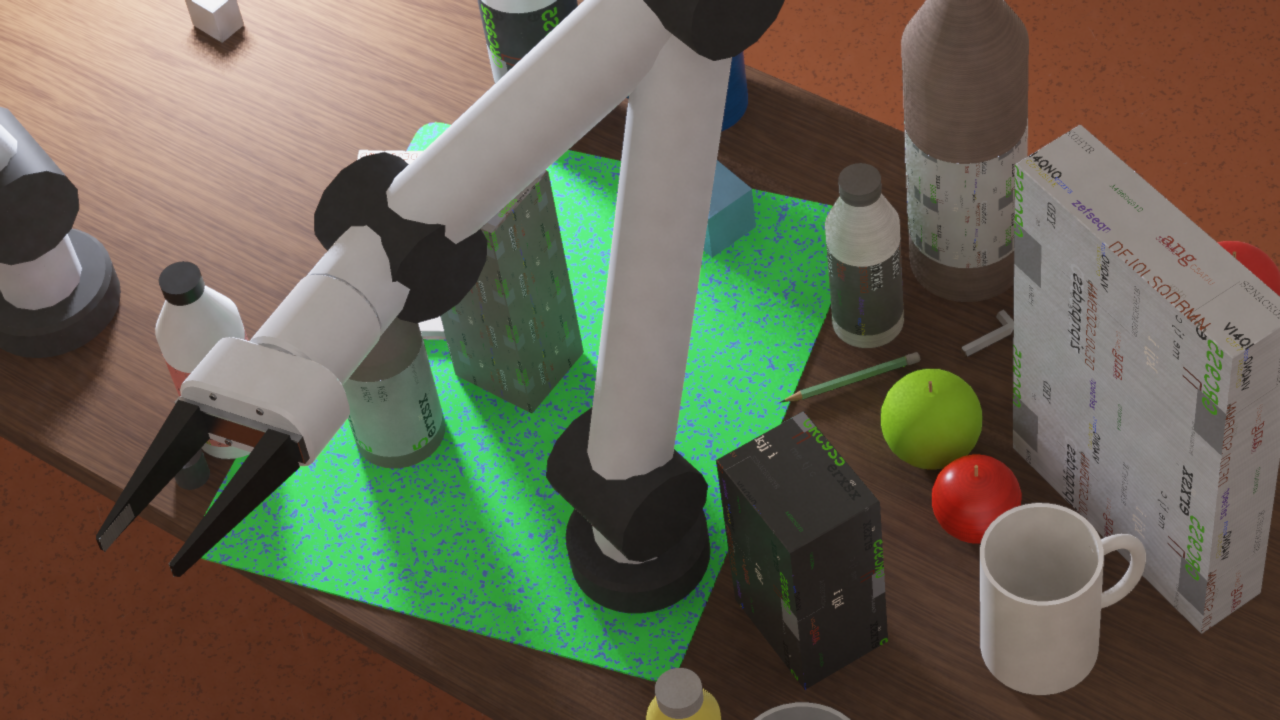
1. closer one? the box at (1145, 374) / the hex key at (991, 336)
Of the box at (1145, 374) and the hex key at (991, 336), the shallower in depth is the box.
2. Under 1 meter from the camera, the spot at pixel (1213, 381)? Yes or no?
No.
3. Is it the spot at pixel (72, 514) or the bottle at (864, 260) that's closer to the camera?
Comparing the spot at pixel (72, 514) and the bottle at (864, 260), the smaller distance from the camera belongs to the bottle at (864, 260).
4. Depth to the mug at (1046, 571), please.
The estimated depth of the mug at (1046, 571) from the camera is 1.83 meters.
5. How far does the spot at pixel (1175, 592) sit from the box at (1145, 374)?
Measured in 3D, the distance from the box at (1145, 374) to the spot at pixel (1175, 592) is 0.20 meters.
